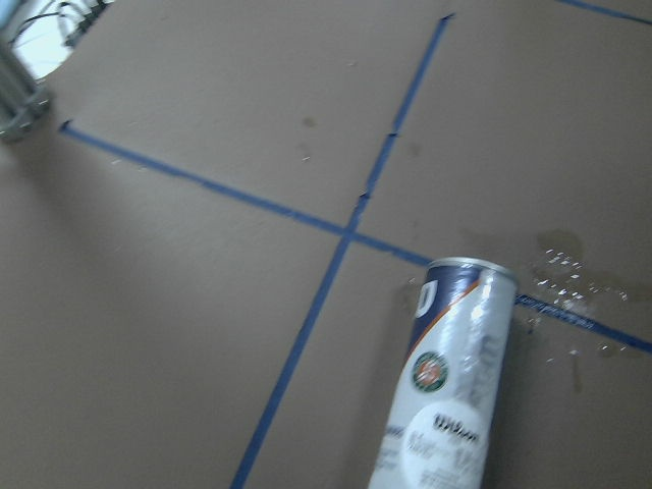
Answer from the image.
In camera coordinates, the spot at pixel (231, 179) has a depth of 497 mm.
In camera coordinates, the spot at pixel (126, 303) has a depth of 447 mm.
In camera coordinates, the spot at pixel (345, 149) has a depth of 509 mm.
